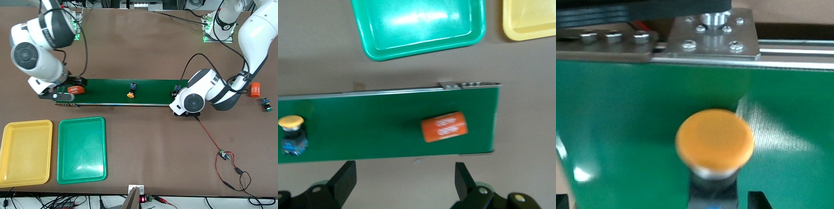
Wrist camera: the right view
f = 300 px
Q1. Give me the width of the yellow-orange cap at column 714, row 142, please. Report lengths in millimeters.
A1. About 41 mm

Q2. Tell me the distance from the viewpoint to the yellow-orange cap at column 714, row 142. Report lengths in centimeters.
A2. About 15.9 cm

